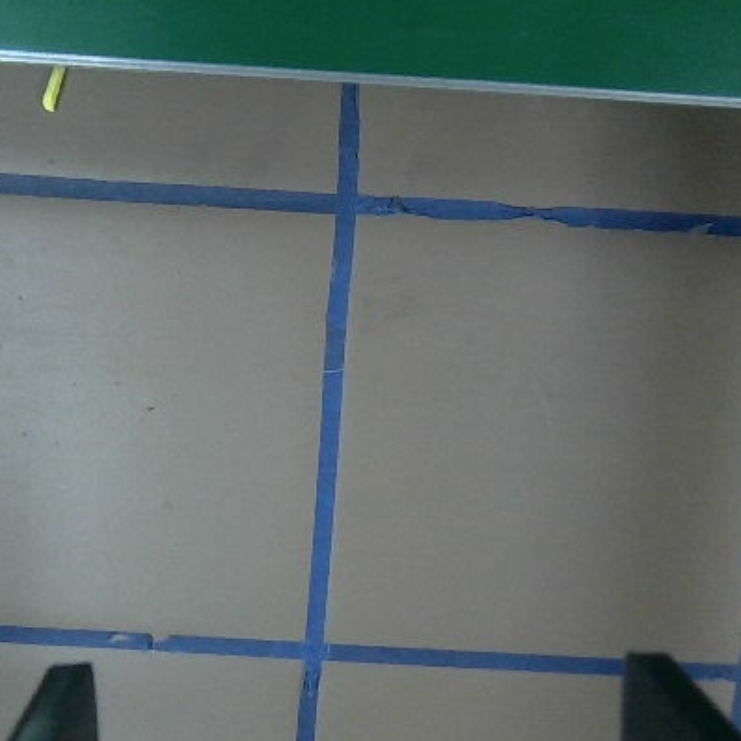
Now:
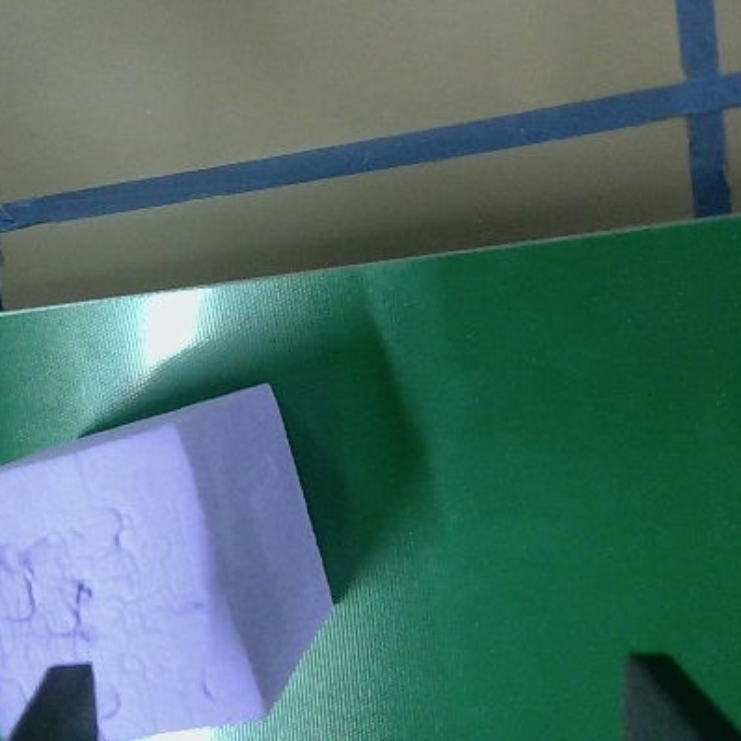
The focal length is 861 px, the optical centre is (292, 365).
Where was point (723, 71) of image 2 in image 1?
out of view
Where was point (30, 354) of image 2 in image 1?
out of view
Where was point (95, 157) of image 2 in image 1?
out of view
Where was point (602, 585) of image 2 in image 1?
out of view
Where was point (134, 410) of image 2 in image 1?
out of view
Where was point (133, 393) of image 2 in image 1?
out of view
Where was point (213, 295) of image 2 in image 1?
out of view
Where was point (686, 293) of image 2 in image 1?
out of view
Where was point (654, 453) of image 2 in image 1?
out of view
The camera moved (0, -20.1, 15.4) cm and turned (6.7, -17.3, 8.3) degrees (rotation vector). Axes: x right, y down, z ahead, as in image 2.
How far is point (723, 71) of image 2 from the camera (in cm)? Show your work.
In image 1: out of view, so can't triangulate
Depth by eye ≈ 24.8 cm
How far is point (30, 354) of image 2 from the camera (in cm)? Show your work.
In image 1: out of view, so can't triangulate
Depth by eye ≈ 23.8 cm
